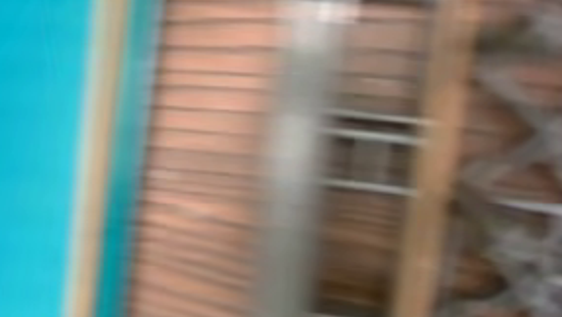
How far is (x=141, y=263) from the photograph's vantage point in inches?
10.54

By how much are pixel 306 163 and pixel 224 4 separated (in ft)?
0.232

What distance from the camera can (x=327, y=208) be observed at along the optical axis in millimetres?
261

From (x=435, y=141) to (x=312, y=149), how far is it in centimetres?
4.6

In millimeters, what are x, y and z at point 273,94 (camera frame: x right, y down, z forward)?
(-4, -25, 257)

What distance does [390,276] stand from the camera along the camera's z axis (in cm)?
26.0

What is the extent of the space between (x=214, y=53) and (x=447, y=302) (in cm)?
13.3

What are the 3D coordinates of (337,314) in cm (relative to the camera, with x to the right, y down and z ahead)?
(2.2, 6.3, 26.4)

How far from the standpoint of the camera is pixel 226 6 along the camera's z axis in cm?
25.3

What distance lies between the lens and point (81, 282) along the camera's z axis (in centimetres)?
26.5

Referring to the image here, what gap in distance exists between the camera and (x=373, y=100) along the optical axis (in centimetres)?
25.4

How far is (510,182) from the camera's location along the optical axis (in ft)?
0.841

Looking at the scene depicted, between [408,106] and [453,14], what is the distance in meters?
0.036

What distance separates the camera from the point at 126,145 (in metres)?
0.257

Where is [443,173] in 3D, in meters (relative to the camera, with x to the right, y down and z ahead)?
(0.060, 0.006, 0.256)

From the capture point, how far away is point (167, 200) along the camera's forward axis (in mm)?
264

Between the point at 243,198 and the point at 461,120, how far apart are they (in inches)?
3.44

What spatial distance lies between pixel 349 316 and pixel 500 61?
0.367ft
